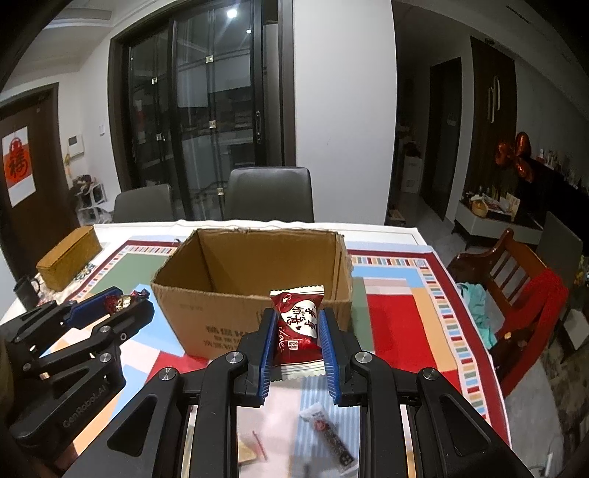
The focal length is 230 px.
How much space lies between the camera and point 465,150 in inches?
68.36

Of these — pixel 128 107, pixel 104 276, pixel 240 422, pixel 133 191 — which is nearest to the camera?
pixel 240 422

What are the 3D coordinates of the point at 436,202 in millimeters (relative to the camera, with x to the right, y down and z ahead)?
(1871, -695, 2610)

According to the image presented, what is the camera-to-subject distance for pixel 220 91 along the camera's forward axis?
3.808ft

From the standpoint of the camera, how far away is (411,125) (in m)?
2.940

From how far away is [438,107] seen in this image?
7.262 ft

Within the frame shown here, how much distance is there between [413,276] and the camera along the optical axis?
0.464 metres

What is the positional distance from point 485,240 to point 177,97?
10.021ft

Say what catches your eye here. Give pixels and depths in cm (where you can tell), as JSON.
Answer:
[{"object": "foil candy", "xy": [119, 302], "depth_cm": 13.4}, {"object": "red snack packet", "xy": [297, 325], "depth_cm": 11.2}, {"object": "open cardboard box", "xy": [254, 290]}]

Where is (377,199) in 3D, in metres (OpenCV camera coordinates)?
(0.510, -0.347, 1.363)

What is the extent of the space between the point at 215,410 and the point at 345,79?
1406 mm

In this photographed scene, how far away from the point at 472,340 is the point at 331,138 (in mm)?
1222

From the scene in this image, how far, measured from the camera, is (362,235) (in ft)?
2.054

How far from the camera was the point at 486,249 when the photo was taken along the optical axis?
1755 millimetres

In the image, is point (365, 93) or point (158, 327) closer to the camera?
point (158, 327)

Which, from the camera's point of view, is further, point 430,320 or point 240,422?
point 430,320

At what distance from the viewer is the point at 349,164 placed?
126.6 centimetres

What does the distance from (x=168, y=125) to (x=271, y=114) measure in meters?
0.839
